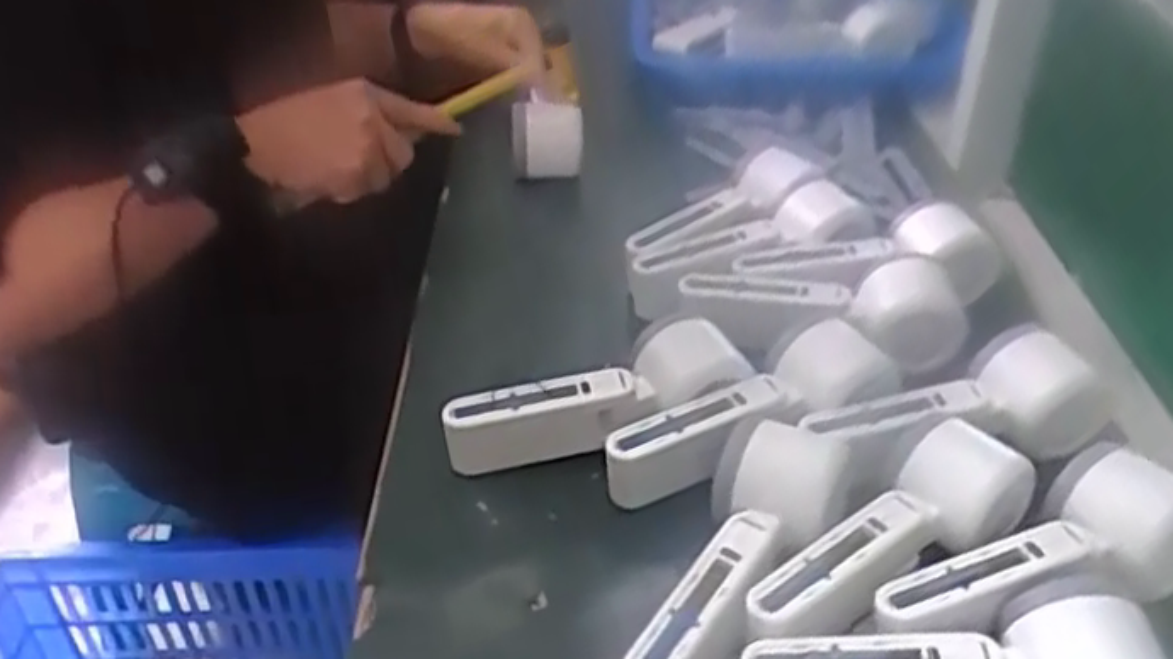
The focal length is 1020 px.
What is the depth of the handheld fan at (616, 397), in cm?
55.7
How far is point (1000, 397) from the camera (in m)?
0.522
